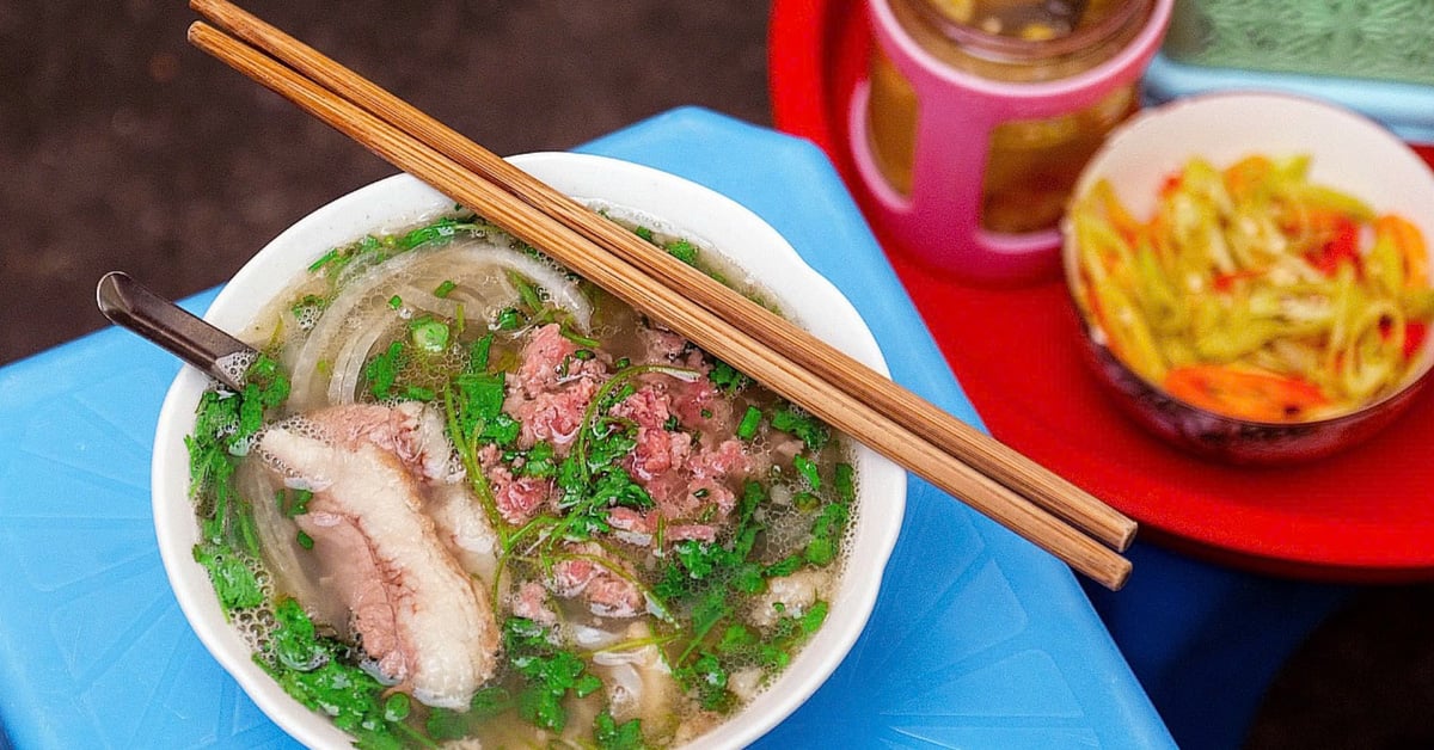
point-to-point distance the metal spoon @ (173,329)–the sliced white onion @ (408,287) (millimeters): 66
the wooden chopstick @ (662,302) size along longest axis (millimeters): 234
